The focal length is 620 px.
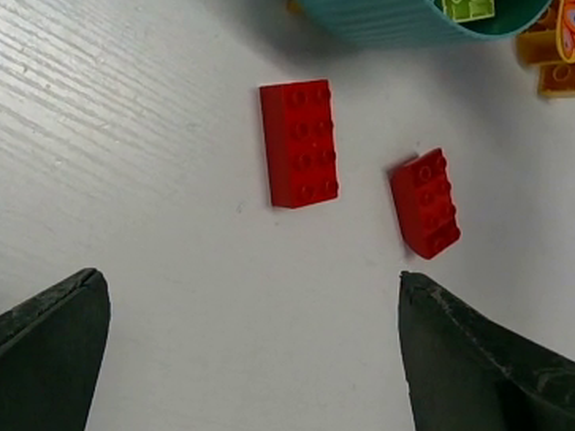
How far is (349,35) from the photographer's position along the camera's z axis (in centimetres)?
31.2

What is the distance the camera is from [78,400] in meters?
0.13

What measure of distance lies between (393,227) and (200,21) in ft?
0.58

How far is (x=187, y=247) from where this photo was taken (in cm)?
30.5

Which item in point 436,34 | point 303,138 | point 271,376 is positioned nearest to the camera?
point 436,34

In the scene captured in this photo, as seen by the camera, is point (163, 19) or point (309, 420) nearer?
point (163, 19)

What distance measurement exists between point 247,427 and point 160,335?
7.9 centimetres

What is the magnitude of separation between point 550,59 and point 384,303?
0.710 feet

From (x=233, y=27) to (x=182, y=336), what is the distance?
0.510ft

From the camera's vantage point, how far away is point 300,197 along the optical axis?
0.32 meters

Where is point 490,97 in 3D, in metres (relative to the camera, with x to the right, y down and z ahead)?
(0.143, -0.083, 0.441)

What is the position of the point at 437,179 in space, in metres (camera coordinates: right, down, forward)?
(0.092, -0.022, 0.385)

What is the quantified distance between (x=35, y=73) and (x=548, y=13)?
0.35 metres

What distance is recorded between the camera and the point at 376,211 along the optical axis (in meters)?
0.38

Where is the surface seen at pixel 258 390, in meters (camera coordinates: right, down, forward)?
(-0.016, 0.096, 0.340)

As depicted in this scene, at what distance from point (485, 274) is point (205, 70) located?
26.7 centimetres

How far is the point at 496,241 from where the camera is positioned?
462 mm

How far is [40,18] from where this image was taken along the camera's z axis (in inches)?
9.93

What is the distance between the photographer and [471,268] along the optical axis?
44.6 cm

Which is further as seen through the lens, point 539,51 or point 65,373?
point 539,51

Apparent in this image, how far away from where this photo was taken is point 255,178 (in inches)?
12.80

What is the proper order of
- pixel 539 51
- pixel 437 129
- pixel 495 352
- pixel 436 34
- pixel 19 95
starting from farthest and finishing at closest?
pixel 539 51, pixel 437 129, pixel 436 34, pixel 19 95, pixel 495 352

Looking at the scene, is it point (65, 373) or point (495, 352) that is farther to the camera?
point (65, 373)
